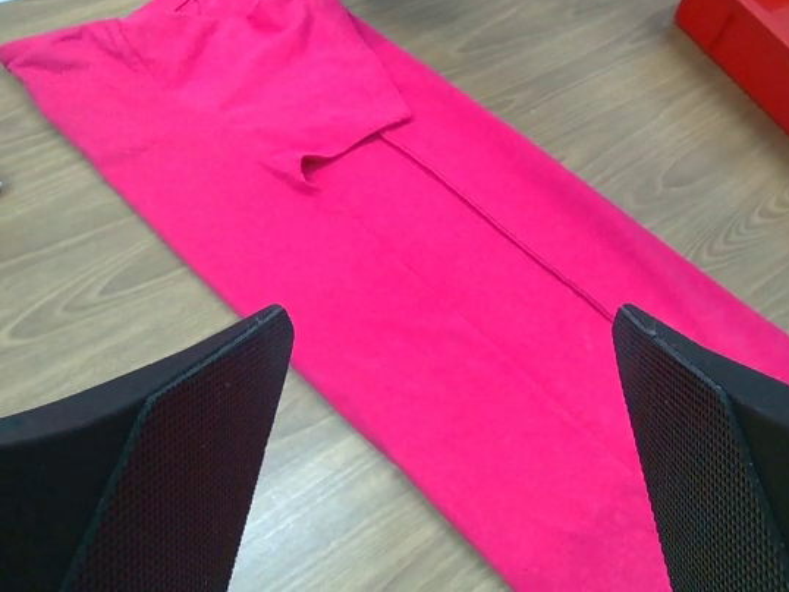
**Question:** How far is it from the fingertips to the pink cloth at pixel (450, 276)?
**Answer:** approximately 10.9 inches

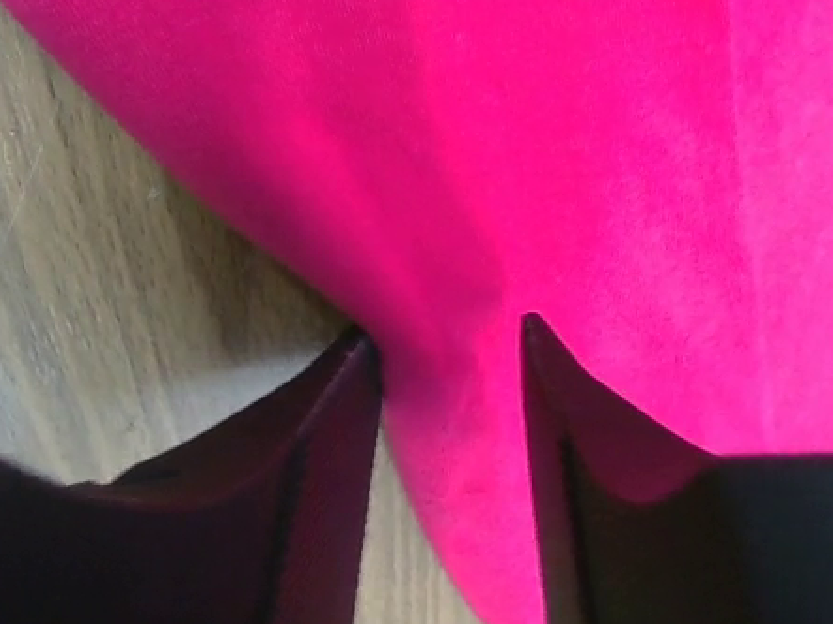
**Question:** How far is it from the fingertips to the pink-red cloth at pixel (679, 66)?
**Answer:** approximately 2.9 inches

